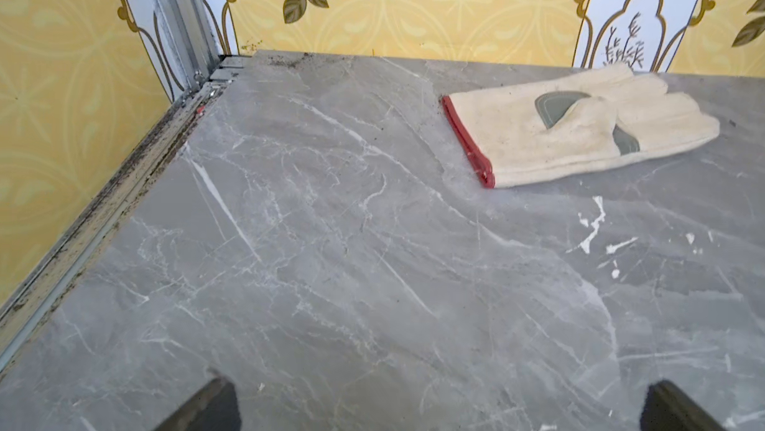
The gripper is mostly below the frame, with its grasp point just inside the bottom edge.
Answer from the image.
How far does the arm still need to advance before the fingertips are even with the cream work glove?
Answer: The cream work glove: 29.4 cm.
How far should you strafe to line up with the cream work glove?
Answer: About 13.3 cm right, I think.
